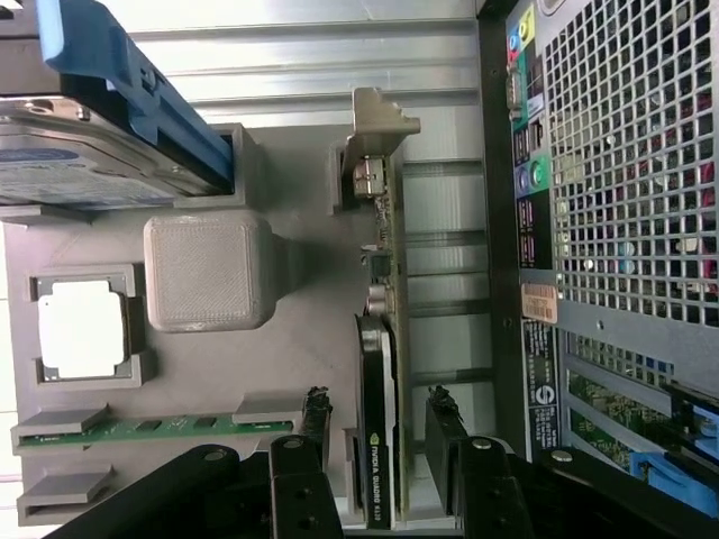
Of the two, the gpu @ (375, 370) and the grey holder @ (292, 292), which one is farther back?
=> grey holder
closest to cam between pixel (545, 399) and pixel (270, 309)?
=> pixel (270, 309)
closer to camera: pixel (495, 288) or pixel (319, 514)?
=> pixel (319, 514)
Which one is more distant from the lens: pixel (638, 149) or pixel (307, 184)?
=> pixel (307, 184)
